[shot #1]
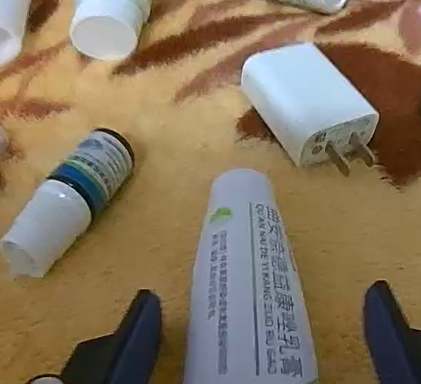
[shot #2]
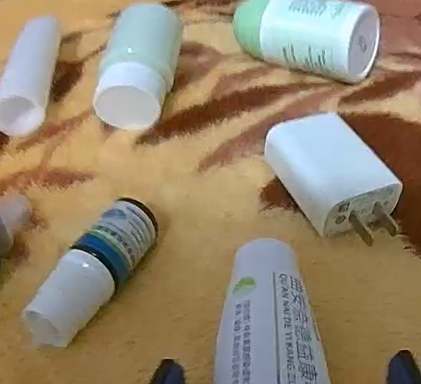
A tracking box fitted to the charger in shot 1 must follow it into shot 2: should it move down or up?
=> down
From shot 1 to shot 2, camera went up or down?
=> up
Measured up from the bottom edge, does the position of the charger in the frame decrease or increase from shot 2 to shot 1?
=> increase
